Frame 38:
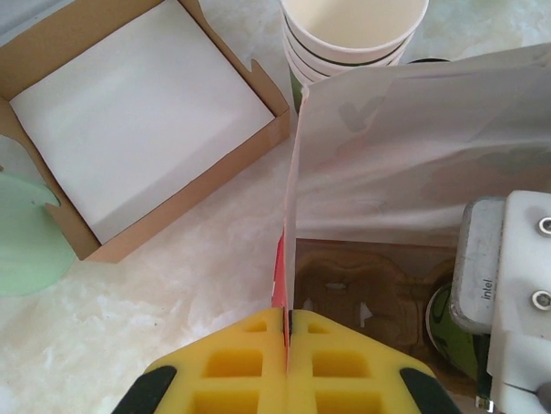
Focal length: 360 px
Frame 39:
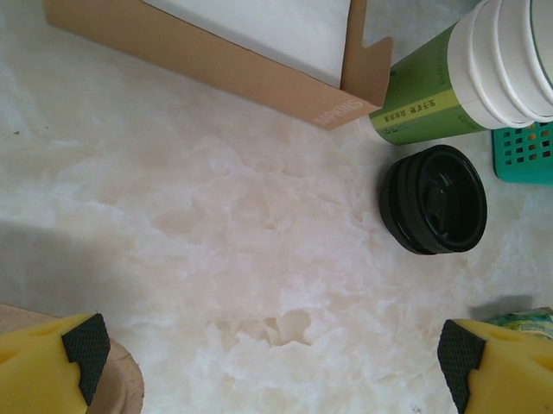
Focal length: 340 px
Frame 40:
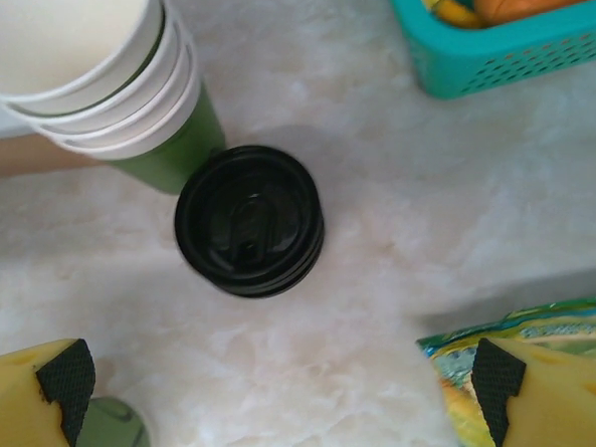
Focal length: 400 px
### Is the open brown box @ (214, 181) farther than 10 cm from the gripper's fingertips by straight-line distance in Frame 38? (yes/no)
yes

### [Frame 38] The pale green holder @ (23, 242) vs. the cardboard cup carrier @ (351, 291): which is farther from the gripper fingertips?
pale green holder

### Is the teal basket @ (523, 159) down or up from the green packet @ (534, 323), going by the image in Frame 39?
up

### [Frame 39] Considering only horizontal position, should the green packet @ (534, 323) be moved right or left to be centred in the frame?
left

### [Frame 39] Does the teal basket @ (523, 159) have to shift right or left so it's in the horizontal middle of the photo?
left

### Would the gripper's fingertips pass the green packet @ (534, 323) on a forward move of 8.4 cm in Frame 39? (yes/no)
no

